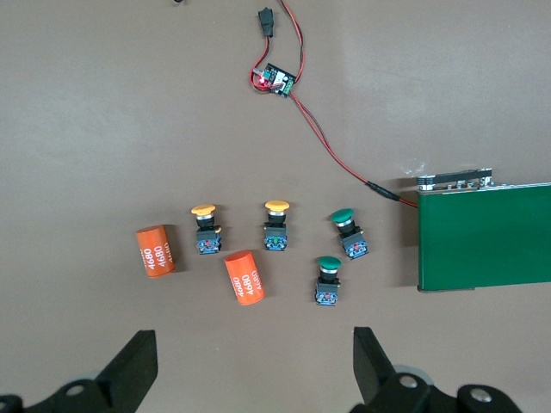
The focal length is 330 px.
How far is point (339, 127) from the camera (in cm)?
53.3
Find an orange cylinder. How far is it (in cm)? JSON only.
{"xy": [156, 254], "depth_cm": 54.2}
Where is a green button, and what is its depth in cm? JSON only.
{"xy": [339, 217], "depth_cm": 53.7}
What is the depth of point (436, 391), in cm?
10.5
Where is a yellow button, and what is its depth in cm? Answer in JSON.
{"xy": [274, 206], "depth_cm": 53.5}
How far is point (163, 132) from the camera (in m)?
0.54
